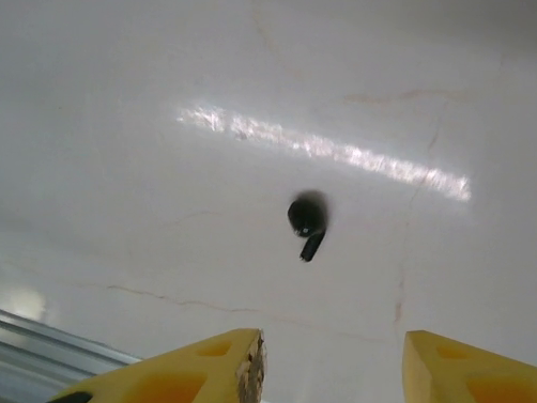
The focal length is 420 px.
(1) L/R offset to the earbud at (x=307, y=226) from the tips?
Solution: My estimate is 1.1 cm to the left.
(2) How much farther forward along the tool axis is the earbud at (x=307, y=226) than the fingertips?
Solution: 8.7 cm.
